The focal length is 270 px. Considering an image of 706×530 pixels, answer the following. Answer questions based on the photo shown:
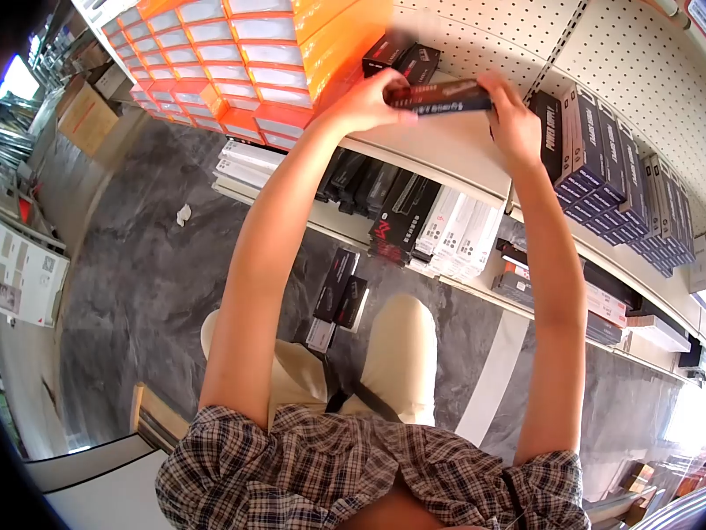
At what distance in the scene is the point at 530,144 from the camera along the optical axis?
267 mm

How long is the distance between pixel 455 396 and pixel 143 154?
2113mm

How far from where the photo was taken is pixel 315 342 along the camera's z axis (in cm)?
77.8

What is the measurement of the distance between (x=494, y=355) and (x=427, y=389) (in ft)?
1.419

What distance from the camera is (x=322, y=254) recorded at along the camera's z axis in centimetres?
96.5

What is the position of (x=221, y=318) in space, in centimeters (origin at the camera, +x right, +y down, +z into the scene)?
(-13.9, 5.7, 25.8)

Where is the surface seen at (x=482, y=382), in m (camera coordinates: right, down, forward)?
(0.460, 0.435, 0.834)

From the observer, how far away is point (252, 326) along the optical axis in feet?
0.823

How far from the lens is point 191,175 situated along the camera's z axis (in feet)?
3.721

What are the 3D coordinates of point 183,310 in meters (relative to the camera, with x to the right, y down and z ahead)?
(-0.711, 0.193, 0.957)

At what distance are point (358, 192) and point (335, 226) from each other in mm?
164

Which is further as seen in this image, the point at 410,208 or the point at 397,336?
the point at 410,208

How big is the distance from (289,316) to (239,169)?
1.824 feet

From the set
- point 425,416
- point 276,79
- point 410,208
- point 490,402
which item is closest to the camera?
point 276,79

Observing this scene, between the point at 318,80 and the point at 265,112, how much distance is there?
121mm

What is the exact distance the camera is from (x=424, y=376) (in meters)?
0.577

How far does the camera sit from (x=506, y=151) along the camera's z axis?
0.920 ft

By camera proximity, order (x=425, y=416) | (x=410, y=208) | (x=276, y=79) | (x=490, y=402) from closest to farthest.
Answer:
(x=276, y=79) → (x=425, y=416) → (x=410, y=208) → (x=490, y=402)

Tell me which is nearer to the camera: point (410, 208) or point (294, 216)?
point (294, 216)

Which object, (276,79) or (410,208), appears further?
(410,208)

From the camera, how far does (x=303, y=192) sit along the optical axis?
0.315m

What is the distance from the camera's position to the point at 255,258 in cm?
28.7

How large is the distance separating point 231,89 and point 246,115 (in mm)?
64
